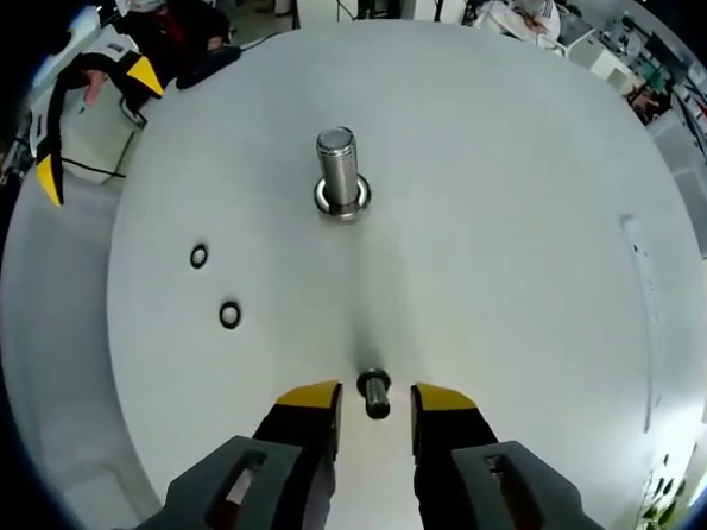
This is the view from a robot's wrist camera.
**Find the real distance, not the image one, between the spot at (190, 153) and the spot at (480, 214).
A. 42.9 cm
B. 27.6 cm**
B

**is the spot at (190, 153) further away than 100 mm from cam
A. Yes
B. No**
A

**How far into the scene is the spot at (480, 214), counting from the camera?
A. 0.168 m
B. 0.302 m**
A

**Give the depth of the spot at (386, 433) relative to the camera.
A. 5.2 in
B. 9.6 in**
A

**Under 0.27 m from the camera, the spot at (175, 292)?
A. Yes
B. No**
A

